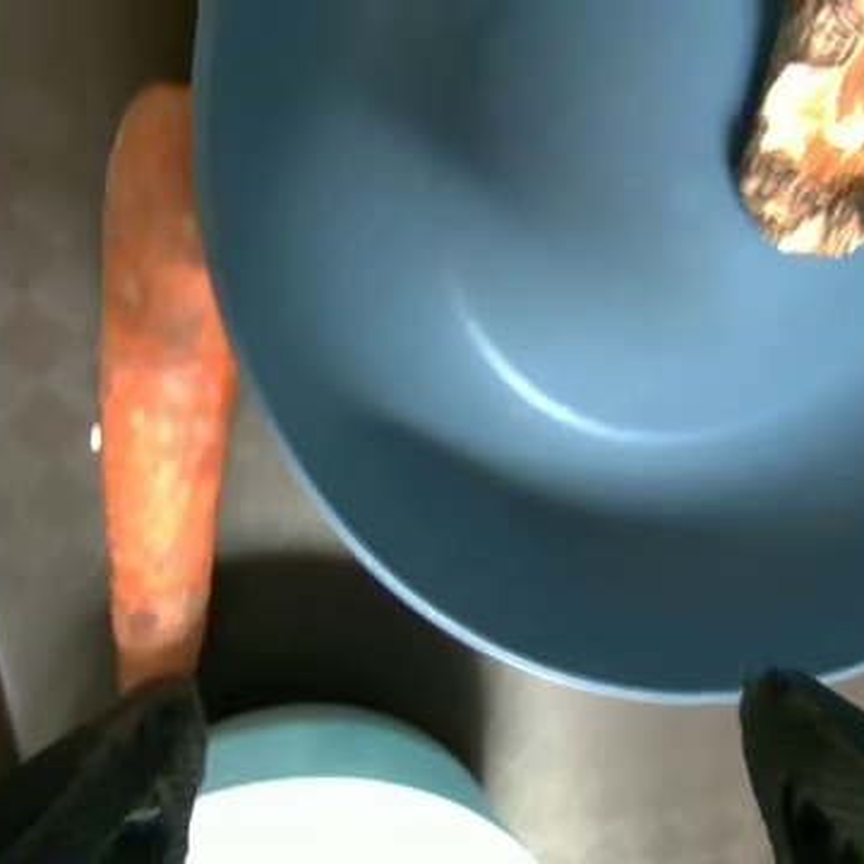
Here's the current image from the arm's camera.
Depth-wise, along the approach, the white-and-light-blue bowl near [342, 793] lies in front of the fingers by 3.5 centimetres.
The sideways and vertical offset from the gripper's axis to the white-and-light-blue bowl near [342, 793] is 2.6 centimetres left and 5.9 centimetres down.
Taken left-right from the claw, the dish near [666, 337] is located 4.6 centimetres right.
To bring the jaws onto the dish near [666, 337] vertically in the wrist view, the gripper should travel 1.0 centimetres up.
